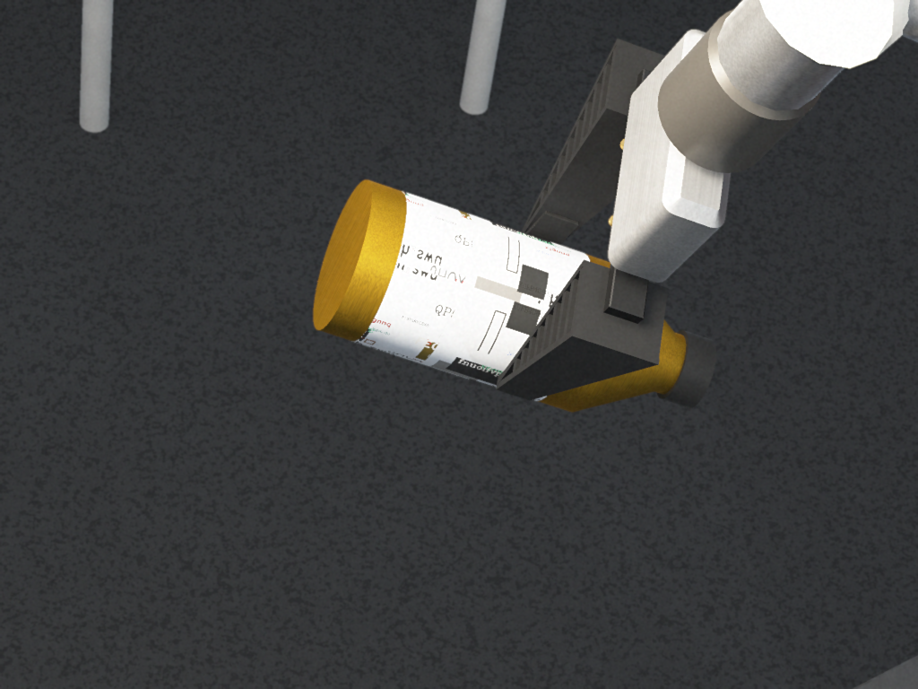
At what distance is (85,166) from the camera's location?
2631mm

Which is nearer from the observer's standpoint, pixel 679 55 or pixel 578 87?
pixel 679 55

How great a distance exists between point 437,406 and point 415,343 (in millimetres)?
1389

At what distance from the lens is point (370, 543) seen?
2366 mm

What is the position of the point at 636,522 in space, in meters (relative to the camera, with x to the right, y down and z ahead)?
(0.157, 0.157, 2.417)

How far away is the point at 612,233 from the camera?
39.53 inches

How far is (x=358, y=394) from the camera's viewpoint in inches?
97.57

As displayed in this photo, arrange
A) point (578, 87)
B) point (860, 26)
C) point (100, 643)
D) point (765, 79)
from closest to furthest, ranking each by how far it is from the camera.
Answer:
point (860, 26)
point (765, 79)
point (100, 643)
point (578, 87)

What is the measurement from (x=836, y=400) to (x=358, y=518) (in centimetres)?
47.7

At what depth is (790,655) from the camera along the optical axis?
2339mm

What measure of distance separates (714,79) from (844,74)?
196.0 cm

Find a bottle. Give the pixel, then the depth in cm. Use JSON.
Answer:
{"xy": [470, 297], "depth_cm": 108.4}

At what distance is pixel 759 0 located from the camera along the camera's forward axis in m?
0.907

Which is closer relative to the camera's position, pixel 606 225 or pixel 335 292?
pixel 335 292

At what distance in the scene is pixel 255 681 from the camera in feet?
7.396

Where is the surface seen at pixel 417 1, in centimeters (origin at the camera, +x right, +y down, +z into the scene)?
(-4.3, -35.6, 285.2)

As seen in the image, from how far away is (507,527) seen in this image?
7.861 feet

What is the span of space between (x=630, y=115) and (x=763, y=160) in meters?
1.745
